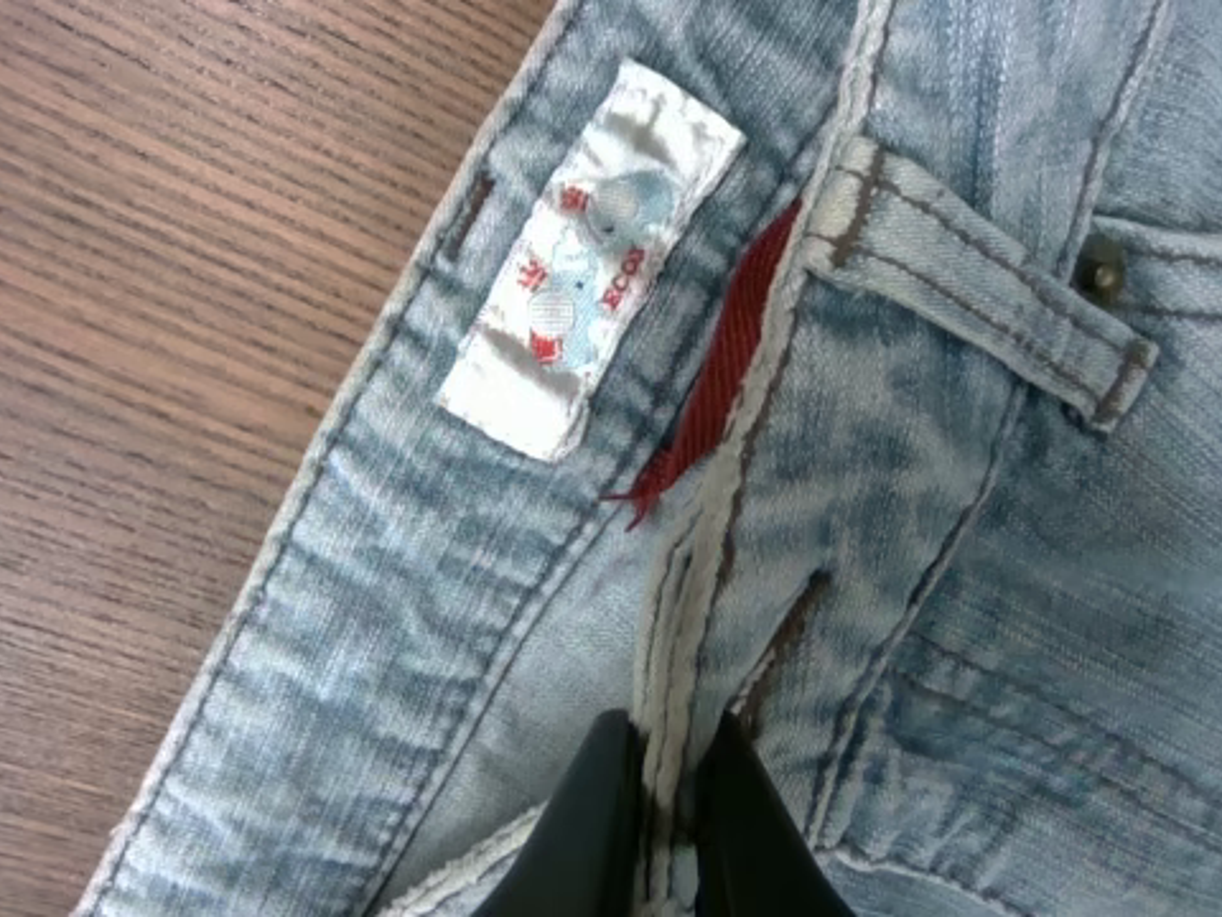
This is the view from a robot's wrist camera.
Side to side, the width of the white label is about 0.7 in.
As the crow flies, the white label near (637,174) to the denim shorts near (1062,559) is 3.4 in.
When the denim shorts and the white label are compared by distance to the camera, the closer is the white label.
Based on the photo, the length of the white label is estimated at 2.0 in.
